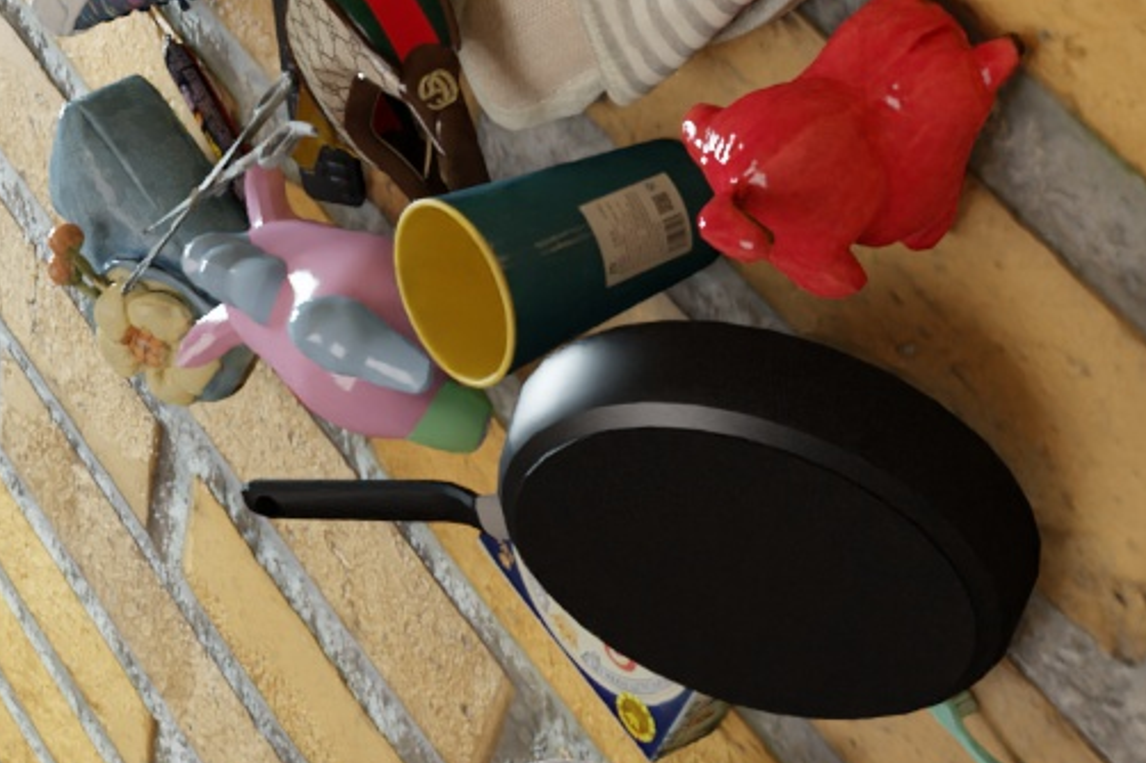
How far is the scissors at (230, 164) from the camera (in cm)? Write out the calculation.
Opposite edges: (293, 84), (130, 277)
Physical span across the line of sight ≈ 12.4 cm
Span in the image = √((293 − 130)² + (277 − 84)²) = 253 px
Focal length ≈ 2090 px
Distance = focal length × physical span / span in the image = 2090 × 12.4 / 253 = 102.4 cm
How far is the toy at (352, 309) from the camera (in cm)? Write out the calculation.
Opposite edges: (195, 281), (482, 393)
Physical span across the line of sight ≈ 14.7 cm
Span in the image = √((482 − 195)² + (393 − 281)²) = 308 px
Distance = focal length × physical span / span in the image = 2090 × 14.7 / 308 = 99.8 cm
